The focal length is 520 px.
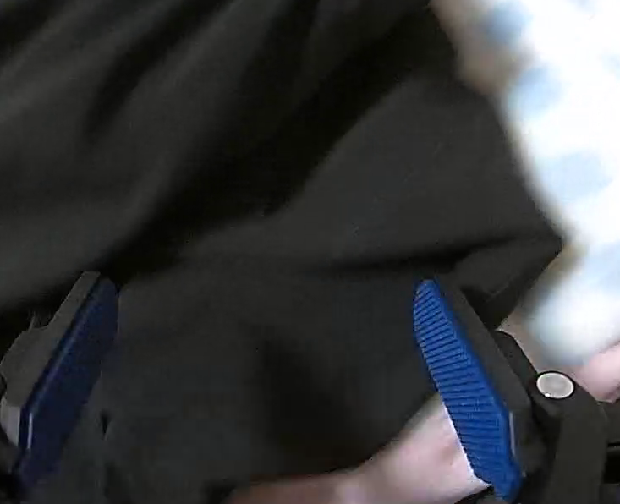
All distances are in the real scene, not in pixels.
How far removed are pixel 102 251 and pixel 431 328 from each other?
0.100 meters

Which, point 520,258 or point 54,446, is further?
point 520,258

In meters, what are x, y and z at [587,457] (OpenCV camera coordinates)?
(0.040, 0.032, 0.064)

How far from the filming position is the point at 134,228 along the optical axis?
0.153 meters

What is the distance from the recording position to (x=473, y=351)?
0.302 ft

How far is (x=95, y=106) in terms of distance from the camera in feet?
0.509

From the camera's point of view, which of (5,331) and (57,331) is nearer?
(57,331)

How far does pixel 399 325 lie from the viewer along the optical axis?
143 millimetres

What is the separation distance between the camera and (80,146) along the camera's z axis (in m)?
0.156

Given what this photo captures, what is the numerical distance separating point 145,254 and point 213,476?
2.80 inches

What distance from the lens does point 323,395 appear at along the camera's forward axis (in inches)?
5.51

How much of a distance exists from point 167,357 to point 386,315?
0.063m

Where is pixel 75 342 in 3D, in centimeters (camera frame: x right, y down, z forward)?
(-4.2, 1.8, 8.9)

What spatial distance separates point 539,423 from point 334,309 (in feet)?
0.253

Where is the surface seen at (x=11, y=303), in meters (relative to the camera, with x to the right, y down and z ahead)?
(-0.099, 0.021, 0.155)

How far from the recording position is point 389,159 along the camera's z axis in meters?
0.151

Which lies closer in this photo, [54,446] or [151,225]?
[54,446]

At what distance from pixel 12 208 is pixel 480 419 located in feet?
0.521

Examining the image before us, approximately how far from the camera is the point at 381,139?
0.507ft

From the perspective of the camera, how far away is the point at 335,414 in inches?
5.47
